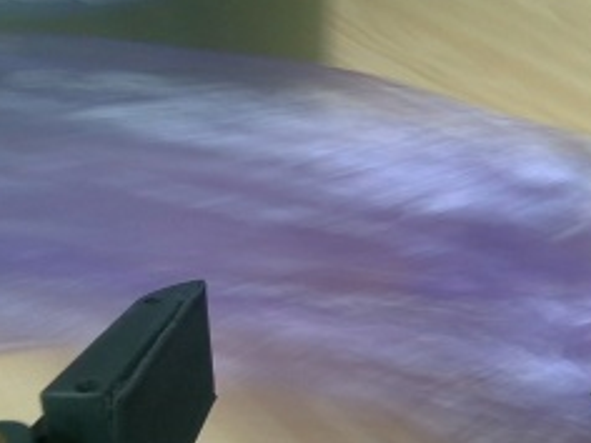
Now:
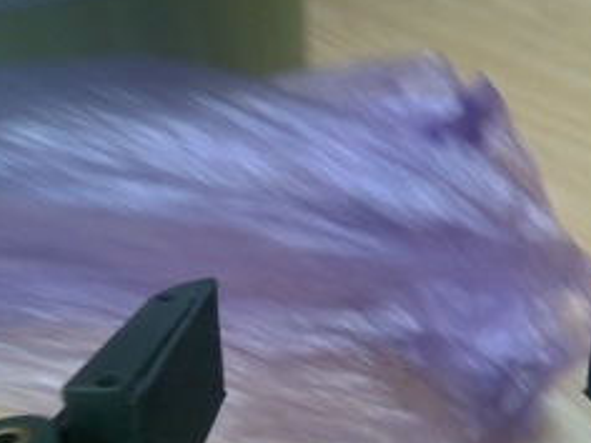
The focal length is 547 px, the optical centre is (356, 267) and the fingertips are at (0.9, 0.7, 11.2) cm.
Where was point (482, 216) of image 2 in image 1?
[507, 213]
